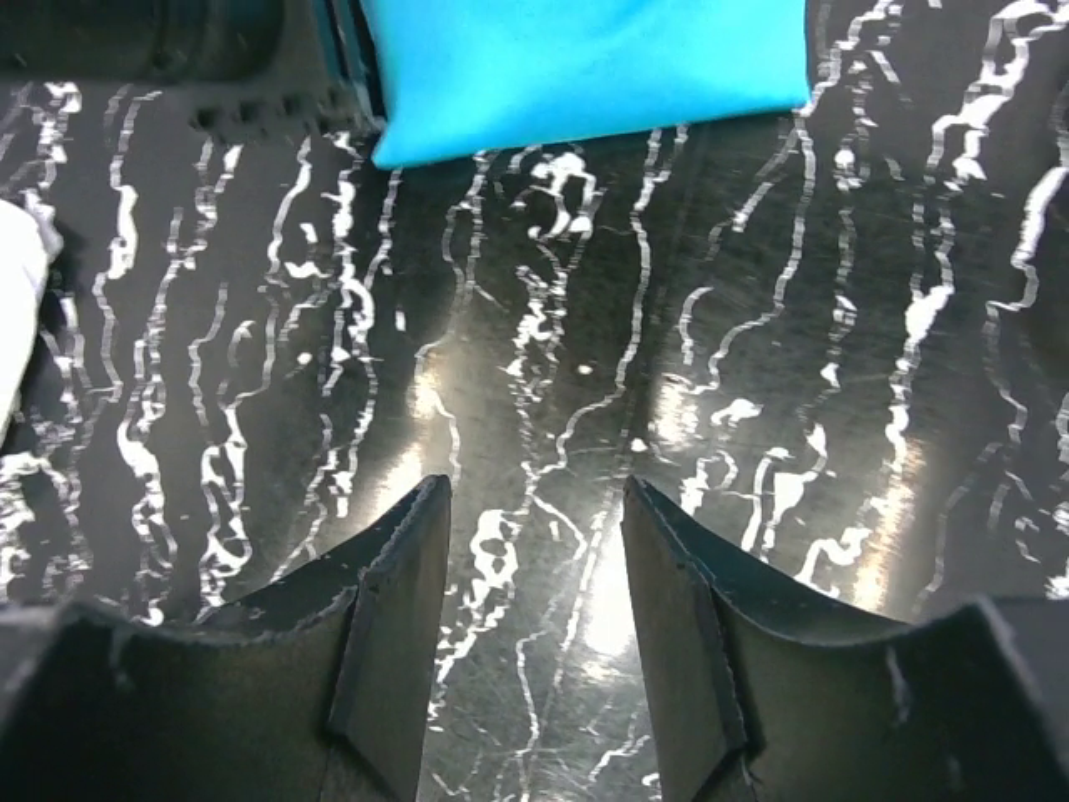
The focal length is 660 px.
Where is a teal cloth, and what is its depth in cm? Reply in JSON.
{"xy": [480, 74], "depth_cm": 30.5}
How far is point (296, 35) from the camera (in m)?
0.229
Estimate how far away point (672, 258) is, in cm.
33.0
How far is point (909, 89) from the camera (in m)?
0.307
